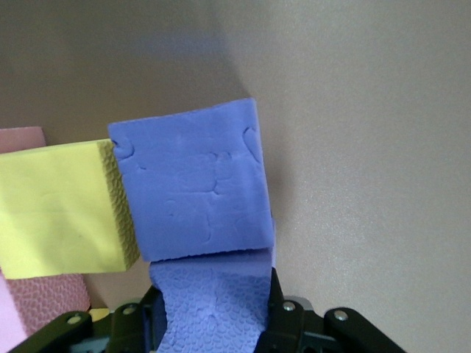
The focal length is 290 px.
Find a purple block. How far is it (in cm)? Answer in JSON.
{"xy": [210, 312], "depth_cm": 12.4}
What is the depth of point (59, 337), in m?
0.10
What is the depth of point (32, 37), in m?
0.17
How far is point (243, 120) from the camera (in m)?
0.11
